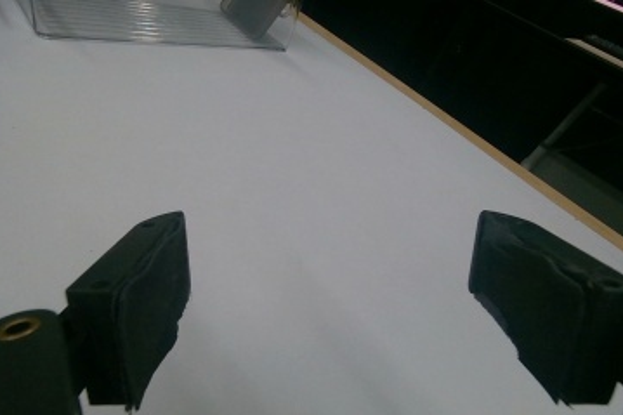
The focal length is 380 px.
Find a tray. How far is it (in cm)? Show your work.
Position in the image: (144, 23)
Edge pixels: (32, 25), (292, 25)
Size in the image = 292 - 32 = 260 px
Actual size ≈ 25.5 cm
Distance = focal length × actual size / size in the image = 380 × 25.5 / 260 = 37.3 cm
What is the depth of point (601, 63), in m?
0.881
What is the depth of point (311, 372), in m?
0.163
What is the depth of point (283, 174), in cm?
26.1
